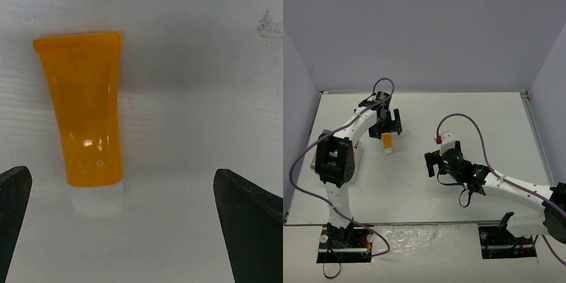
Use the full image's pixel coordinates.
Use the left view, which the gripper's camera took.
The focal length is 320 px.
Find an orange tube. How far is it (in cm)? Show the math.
Location: (84, 107)
Edge pixels: (77, 34), (88, 187)
Size in the image = √((88 - 77)² + (187 - 34)²) = 153 px
Actual size ≈ 9.0 cm
Depth = focal length · actual size / size in the image = 320 · 9.0 / 153 = 18.8 cm
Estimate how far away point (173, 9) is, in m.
0.172
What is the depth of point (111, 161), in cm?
19.3
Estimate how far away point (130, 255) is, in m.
0.258
